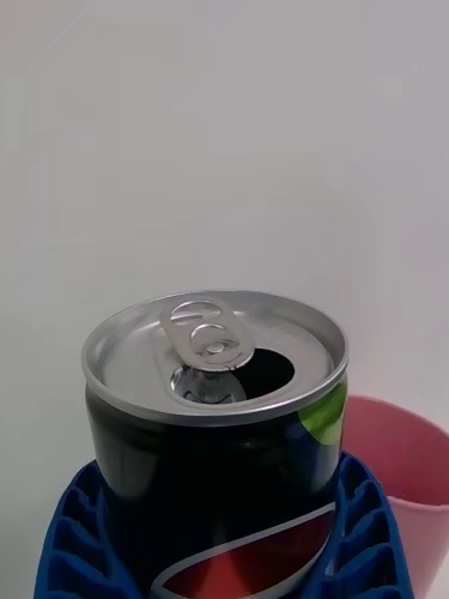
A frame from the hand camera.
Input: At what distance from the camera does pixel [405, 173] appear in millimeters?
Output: around 447 mm
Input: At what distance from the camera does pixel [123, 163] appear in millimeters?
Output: around 279 mm
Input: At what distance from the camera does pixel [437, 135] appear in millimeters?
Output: around 460 mm
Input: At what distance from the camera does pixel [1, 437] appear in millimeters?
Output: around 289 mm
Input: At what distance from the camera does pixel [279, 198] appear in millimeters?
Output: around 362 mm
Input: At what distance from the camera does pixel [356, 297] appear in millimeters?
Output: around 465 mm
